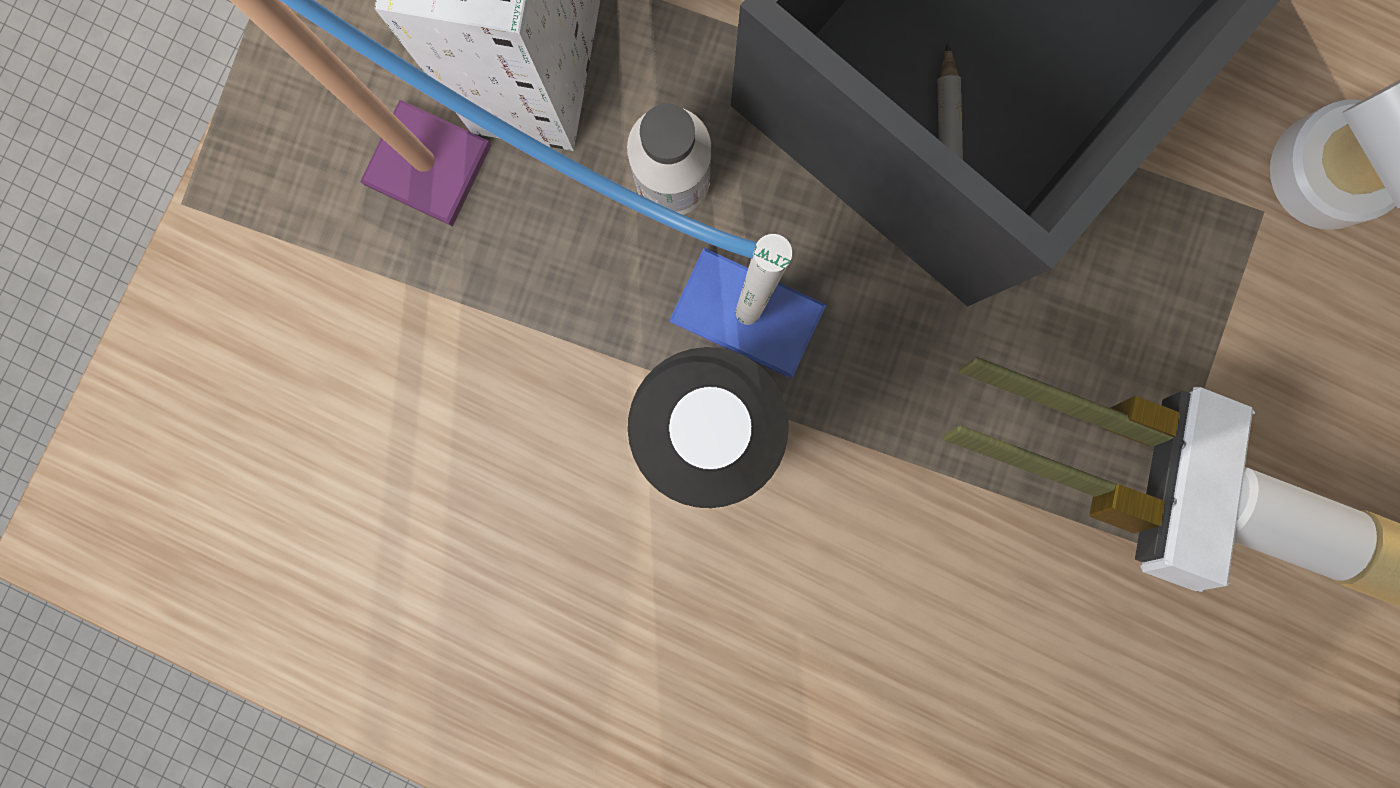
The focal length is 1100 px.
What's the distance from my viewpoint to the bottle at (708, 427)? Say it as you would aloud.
Forty centimetres
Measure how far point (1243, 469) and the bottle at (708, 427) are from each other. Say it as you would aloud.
Thirty-six centimetres
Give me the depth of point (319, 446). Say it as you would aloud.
Seventy centimetres
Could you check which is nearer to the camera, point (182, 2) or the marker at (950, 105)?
The marker at (950, 105)
